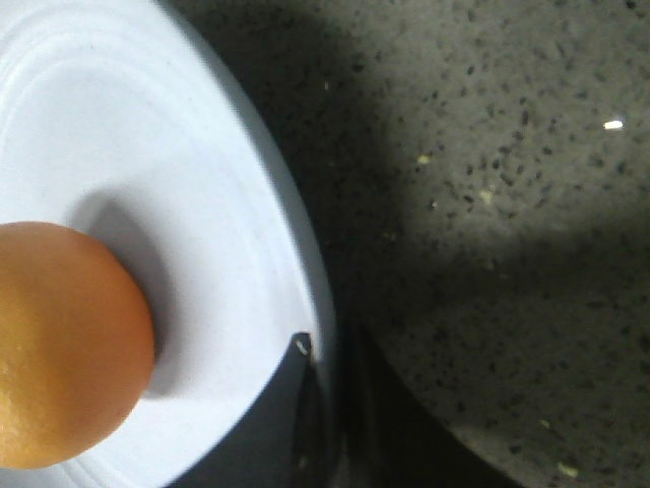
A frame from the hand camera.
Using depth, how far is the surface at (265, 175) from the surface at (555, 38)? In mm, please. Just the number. 64
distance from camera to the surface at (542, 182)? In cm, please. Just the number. 10.5
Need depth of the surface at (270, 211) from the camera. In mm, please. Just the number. 123
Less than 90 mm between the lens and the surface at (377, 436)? Yes
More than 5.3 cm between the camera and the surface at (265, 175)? Yes
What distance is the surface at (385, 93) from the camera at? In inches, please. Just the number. 4.9
